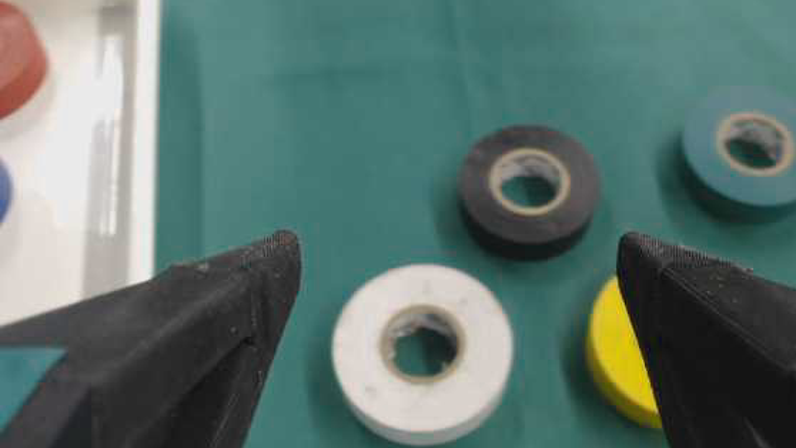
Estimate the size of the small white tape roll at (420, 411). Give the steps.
True size ≈ 7.9 cm
Edge pixels: (422, 266), (422, 444)
Apparent size = 444 − 266 = 178 px
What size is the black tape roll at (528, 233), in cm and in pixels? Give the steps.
True size ≈ 6.5 cm
Edge pixels: (461, 192), (598, 192)
Apparent size = 598 − 461 = 137 px
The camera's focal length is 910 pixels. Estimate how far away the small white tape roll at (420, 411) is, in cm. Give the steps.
Distance from the camera = focal length × true size / apparent size = 910 × 7.9 / 178 = 40.4 cm
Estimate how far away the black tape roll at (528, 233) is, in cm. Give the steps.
Distance from the camera = focal length × true size / apparent size = 910 × 6.5 / 137 = 43.2 cm
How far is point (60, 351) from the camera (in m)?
0.100
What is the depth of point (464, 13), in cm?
51.6
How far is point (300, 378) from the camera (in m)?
0.401
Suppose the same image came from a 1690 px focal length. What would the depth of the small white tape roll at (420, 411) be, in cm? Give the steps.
Distance from the camera = focal length × true size / apparent size = 1690 × 7.9 / 178 = 75.0 cm
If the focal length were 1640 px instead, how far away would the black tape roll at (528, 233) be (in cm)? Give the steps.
Distance from the camera = focal length × true size / apparent size = 1640 × 6.5 / 137 = 77.8 cm
